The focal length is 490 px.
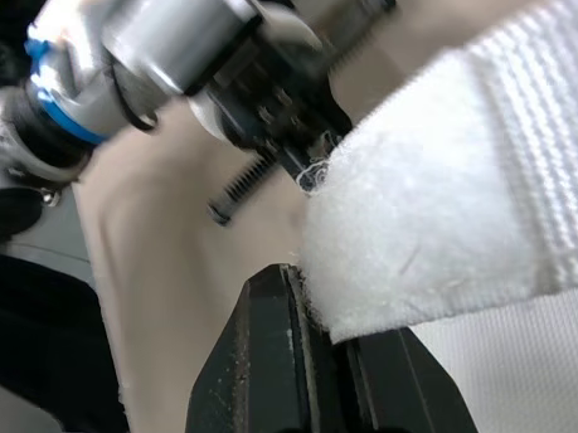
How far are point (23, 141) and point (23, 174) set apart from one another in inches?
1.12

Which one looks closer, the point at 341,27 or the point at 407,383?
the point at 407,383

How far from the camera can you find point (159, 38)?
0.16m

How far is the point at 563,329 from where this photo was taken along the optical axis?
16.2cm

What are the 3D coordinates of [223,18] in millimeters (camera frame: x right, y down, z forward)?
(-22, -65, 162)

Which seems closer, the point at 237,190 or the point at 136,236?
the point at 237,190

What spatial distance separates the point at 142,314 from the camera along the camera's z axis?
0.32 meters

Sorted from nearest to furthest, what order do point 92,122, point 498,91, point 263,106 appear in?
point 498,91
point 263,106
point 92,122

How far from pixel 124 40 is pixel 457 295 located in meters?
0.14

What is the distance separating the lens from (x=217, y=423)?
59 millimetres

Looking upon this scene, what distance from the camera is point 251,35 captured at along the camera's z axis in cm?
18.8

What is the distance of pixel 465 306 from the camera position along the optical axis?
6.2cm

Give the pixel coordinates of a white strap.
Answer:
(514,189)

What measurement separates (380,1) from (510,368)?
144 mm

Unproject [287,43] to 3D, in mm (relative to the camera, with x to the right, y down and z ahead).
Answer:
(-1, -69, 200)

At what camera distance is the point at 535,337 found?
166 mm

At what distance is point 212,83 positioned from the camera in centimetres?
19.2

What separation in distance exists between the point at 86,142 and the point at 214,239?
0.10 meters
